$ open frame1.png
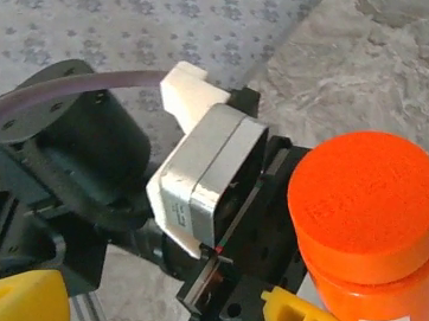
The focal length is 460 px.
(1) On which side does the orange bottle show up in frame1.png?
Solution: right
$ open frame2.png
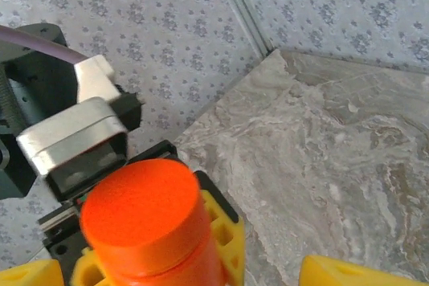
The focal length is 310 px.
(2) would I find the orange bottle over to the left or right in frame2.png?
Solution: left
